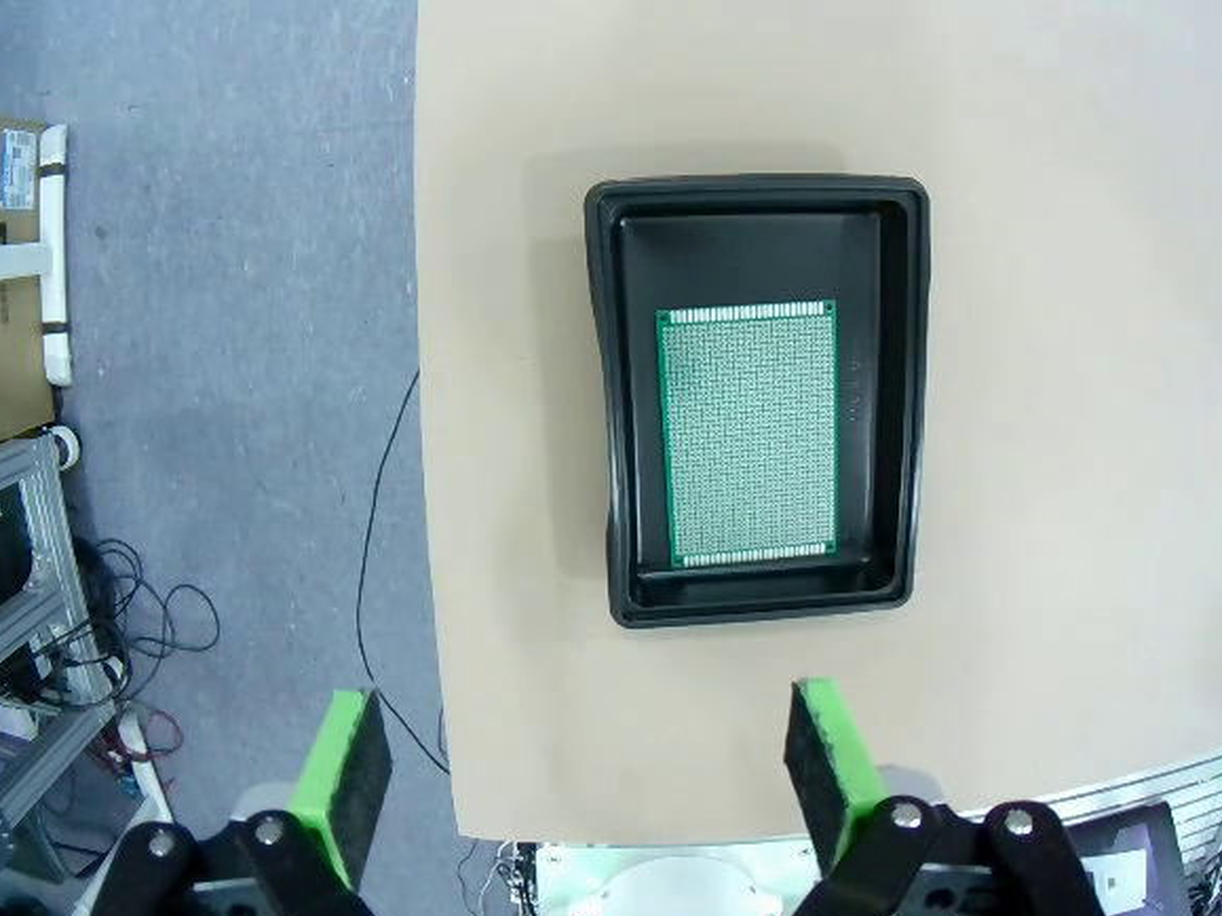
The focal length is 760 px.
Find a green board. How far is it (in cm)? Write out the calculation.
Position in the image: (750, 431)
Edges: (665, 439), (836, 429)
Apparent size = √((836 - 665)² + (439 - 429)²) = 171 px
Physical size ≈ 7.8 cm
Distance from the camera = focal length · physical size / apparent size = 760 · 7.8 / 171 = 34.7 cm
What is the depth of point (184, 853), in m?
0.087
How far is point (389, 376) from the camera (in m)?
1.223
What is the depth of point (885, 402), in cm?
31.8
